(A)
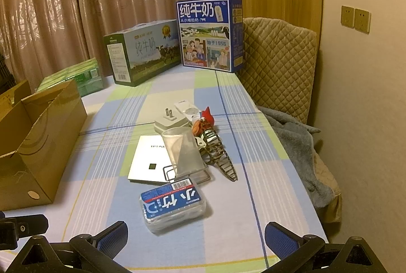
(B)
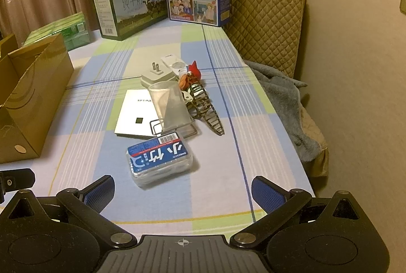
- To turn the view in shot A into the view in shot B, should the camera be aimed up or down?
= down
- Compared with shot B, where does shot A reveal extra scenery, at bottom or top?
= top
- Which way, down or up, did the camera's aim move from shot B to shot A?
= up
